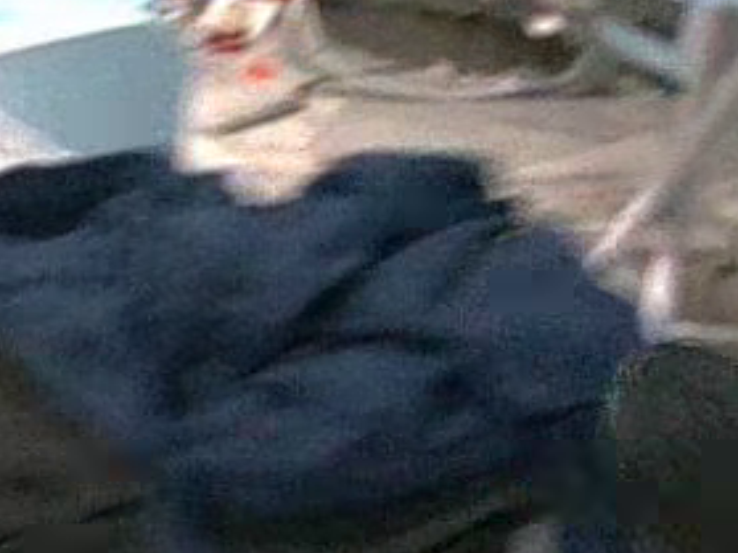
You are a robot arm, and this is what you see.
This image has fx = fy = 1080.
(1) Camera distance of the surface at (625, 472) (centimetres)? No need to be exact. Use a full sentence.
Solution: Looking through the camera, the surface at (625, 472) is about 10 cm away.
(2) Work out which of the surface at (736, 472) and the surface at (22, 310) is closer to the camera. Use a full sentence.
Solution: Of the surface at (736, 472) and the surface at (22, 310), the one in front from the camera's view is the surface at (736, 472).
(3) depth of the surface at (681, 427)
(in centimetres) No need to be exact. Use a full sentence.
Solution: By my estimate, the surface at (681, 427) is 9 cm from the camera.
(4) The surface at (324, 363) is how far from the camera (centimetres)? No need to be exact. Tell me briefly.
Solution: The surface at (324, 363) is at a depth of 34 cm.
